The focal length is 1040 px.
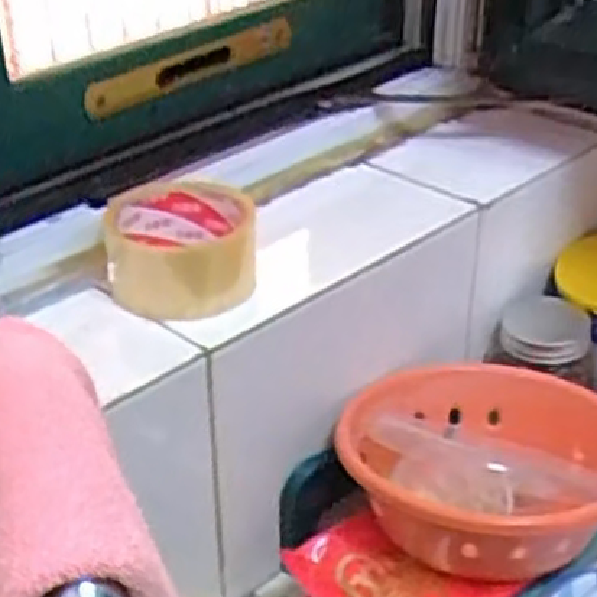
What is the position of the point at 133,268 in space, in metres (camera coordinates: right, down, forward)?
(-0.094, -0.017, 0.595)

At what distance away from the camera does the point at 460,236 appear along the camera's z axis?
2.368 feet

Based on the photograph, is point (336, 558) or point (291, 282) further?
point (291, 282)

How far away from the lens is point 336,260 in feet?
2.555

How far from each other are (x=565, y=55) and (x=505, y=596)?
0.357 metres

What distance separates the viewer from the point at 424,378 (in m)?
0.709

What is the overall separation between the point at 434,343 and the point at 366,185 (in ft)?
0.425

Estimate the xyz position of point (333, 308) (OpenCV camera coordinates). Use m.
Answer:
(0.022, 0.007, 0.665)

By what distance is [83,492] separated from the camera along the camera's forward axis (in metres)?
0.273

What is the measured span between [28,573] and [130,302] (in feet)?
1.175

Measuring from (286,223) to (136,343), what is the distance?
192mm

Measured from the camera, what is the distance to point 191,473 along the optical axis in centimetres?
74.4

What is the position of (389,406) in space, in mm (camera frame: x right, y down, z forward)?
(61, 73, 702)

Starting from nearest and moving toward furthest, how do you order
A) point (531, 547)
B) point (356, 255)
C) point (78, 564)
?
point (78, 564)
point (531, 547)
point (356, 255)

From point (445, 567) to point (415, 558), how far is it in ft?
0.061

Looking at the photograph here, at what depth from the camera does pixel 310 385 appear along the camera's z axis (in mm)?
705

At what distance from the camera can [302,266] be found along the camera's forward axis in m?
0.775

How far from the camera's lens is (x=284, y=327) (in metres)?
0.630

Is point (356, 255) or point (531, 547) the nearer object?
point (531, 547)

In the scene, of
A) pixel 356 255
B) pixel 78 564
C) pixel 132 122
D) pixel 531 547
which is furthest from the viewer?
pixel 356 255

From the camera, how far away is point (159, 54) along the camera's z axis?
0.729 metres

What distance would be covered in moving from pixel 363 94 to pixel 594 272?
214mm

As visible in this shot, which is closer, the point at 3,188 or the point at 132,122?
the point at 3,188
